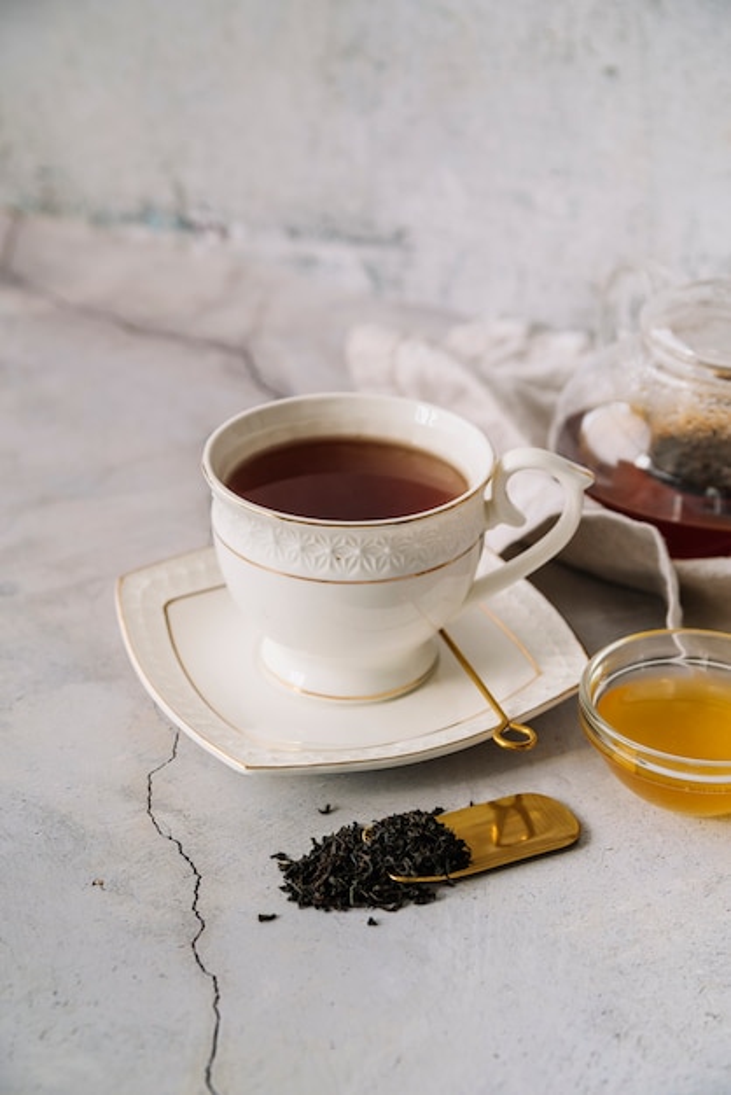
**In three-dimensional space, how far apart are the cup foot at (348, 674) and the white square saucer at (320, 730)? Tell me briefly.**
Roughly 2.2 centimetres.

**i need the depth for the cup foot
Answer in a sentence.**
I'd say 58.3 centimetres.

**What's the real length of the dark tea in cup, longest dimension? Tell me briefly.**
Roughly 7.3 centimetres.

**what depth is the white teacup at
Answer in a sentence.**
The depth is 55.0 centimetres.

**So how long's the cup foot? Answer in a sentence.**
It comes to about 5.1 centimetres.

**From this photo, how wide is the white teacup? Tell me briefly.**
Somewhere near 8.9 centimetres.

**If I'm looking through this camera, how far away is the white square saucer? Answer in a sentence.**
That's 57.0 centimetres.

